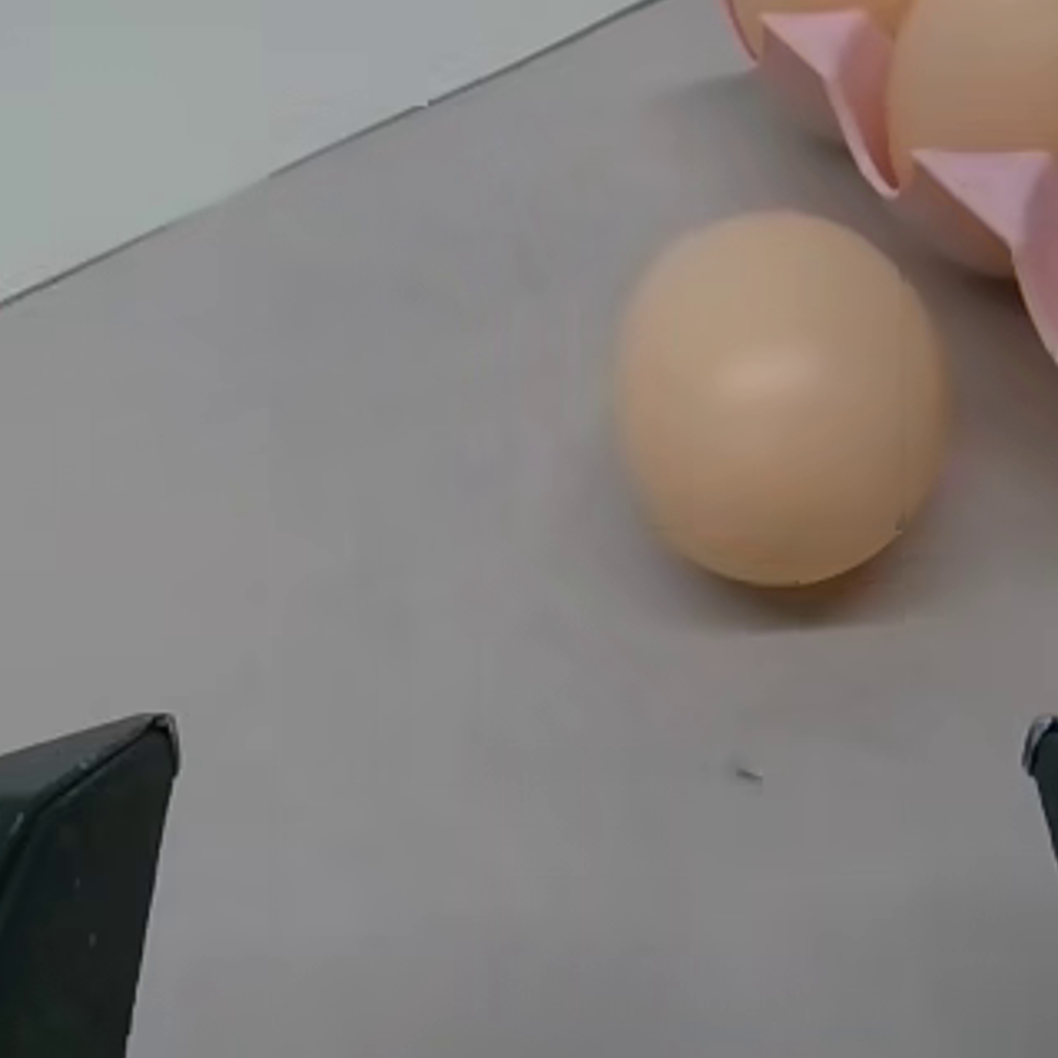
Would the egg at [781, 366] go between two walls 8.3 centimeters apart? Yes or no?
Yes.
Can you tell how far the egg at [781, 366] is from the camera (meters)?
Roughly 0.138 meters.
